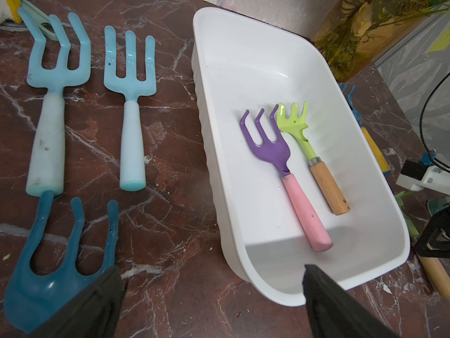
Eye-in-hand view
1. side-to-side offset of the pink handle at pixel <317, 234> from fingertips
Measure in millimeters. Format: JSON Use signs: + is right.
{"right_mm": 136}
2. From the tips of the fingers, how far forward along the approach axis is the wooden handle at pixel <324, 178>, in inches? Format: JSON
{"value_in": 7.7}
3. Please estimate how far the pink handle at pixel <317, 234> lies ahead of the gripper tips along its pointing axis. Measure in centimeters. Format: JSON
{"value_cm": 12.0}
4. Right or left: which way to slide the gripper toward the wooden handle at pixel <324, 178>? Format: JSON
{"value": "right"}
